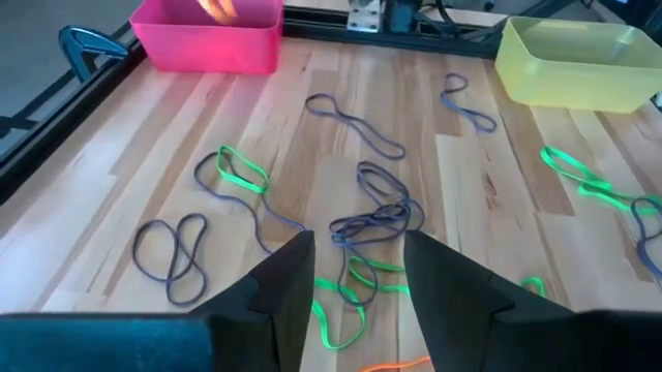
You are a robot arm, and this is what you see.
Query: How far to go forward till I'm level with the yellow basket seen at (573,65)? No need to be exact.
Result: The yellow basket seen at (573,65): 33 centimeters.
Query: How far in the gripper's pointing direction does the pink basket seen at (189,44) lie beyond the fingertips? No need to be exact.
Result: 36 centimeters along the approach axis.
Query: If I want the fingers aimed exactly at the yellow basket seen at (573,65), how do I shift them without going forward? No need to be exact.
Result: Jog 28 centimeters to the right and 6 centimeters up.
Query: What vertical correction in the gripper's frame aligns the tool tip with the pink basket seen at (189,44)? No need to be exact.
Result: For the arm to point straight at the pink basket seen at (189,44), its up/down shift in the tool frame is 8 centimeters up.
